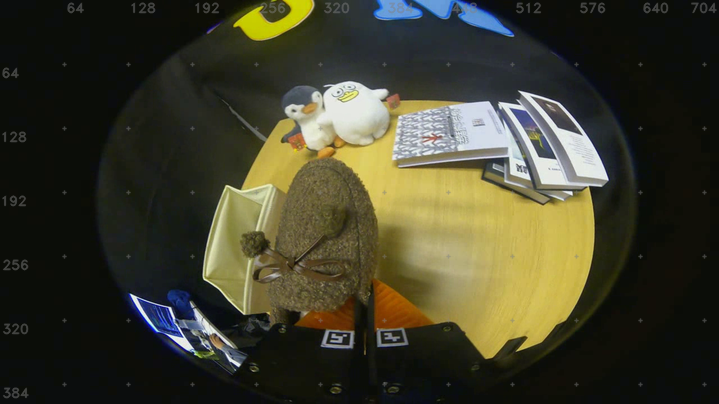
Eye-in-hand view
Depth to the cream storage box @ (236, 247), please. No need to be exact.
37 centimetres

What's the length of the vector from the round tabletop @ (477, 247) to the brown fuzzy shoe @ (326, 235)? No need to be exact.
29 centimetres

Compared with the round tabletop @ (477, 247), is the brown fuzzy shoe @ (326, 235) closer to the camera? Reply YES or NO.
YES

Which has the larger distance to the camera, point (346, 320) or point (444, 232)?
Point (444, 232)

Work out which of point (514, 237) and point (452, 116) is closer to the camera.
Point (514, 237)

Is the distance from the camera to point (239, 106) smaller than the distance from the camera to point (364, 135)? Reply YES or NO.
NO

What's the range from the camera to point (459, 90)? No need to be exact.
34 centimetres

